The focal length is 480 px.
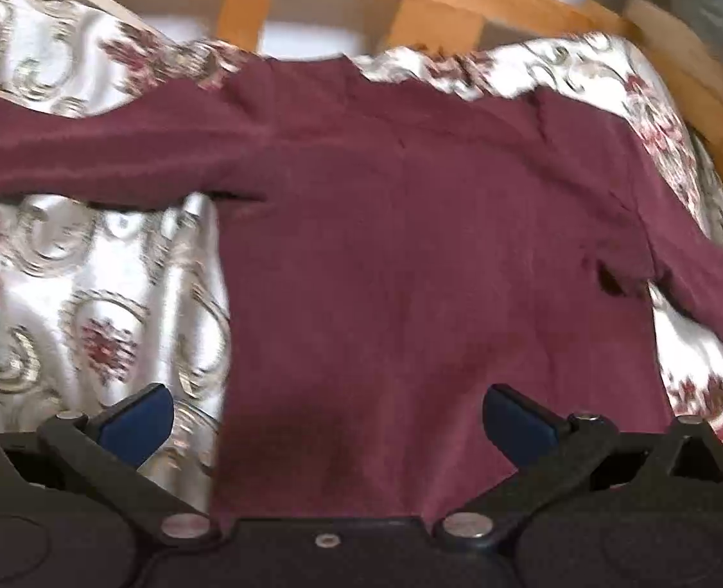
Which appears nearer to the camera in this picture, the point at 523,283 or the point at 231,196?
the point at 231,196

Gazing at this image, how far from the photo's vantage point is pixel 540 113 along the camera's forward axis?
0.43 metres

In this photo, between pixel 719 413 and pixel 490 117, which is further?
pixel 490 117

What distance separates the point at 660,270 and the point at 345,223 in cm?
27.9

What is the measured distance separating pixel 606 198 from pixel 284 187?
280mm

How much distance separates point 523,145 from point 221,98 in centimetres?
26.4

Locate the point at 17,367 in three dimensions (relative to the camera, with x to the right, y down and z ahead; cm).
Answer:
(-16.2, 3.7, 18.4)

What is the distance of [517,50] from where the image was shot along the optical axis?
0.46 meters

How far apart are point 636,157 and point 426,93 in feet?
0.72

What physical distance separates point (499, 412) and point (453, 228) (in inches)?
9.04

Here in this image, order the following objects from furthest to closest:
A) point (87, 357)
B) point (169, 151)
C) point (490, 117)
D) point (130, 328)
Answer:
point (490, 117), point (169, 151), point (130, 328), point (87, 357)

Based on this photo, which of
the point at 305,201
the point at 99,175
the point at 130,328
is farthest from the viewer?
the point at 305,201

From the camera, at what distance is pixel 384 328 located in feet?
0.93

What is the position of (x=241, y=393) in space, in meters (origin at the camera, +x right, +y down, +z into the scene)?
(-0.060, 0.051, 0.236)

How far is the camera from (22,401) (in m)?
0.18

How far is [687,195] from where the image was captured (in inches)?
16.64

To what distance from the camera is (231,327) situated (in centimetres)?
25.7

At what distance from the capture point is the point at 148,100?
0.31 m

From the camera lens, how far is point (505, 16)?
48.4 cm

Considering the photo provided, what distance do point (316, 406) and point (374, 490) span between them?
2.06 inches

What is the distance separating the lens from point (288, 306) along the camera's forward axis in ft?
0.90

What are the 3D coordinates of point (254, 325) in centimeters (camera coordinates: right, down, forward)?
(-5.9, 1.8, 26.0)

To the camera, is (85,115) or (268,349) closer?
(268,349)
